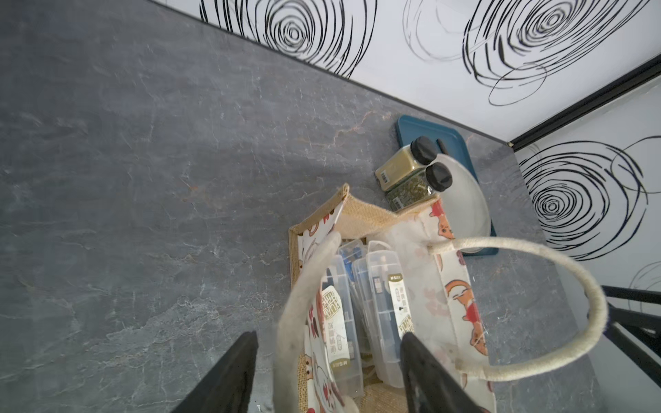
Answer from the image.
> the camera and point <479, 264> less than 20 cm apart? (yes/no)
no
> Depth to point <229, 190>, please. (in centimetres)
That's 31.4 cm.
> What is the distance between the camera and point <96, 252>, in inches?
9.3 in or so.
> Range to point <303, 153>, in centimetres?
I'd say 38.6 cm.
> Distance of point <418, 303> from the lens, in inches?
Approximately 10.1 in.
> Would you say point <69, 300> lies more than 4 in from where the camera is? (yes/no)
yes
